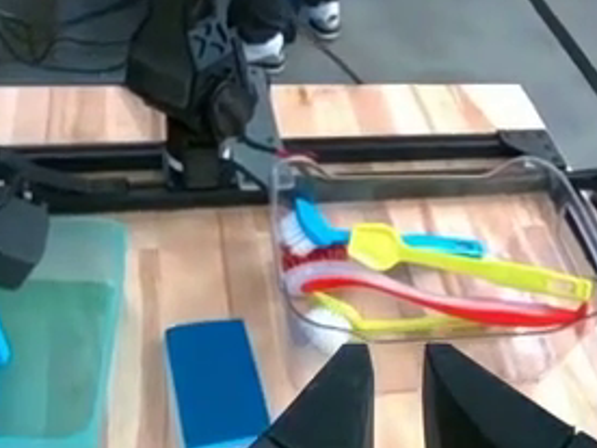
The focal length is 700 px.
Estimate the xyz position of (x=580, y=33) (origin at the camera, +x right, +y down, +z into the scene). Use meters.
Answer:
(1.086, -0.730, 2.671)

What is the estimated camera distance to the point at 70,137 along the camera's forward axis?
70.6 cm

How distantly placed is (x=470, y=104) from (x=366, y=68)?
1576 millimetres

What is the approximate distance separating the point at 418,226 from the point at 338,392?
1.979ft

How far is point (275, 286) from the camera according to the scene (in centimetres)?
60.8

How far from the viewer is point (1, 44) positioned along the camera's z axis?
1845 mm

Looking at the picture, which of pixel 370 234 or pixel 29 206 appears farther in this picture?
pixel 370 234

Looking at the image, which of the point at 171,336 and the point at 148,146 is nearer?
the point at 171,336

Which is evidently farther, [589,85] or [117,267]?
[589,85]

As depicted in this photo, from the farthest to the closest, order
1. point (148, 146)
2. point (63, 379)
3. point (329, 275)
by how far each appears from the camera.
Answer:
point (148, 146) → point (329, 275) → point (63, 379)

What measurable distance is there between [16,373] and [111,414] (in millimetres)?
78

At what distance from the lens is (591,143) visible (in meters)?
2.203

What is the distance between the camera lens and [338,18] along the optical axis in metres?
2.420

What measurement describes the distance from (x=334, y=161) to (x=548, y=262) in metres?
0.232

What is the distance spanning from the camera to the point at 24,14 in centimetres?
213.5

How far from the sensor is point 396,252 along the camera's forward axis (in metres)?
0.584

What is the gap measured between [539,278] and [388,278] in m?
0.121

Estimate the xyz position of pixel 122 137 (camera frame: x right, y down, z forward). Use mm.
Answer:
(-173, -85, 714)

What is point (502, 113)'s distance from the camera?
0.815m

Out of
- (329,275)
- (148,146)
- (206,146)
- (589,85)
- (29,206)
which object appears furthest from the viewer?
(589,85)

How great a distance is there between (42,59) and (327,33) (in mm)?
949

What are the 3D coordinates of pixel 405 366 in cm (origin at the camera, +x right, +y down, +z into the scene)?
(8.8, 11.6, 56.4)

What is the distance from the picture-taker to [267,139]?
701 millimetres
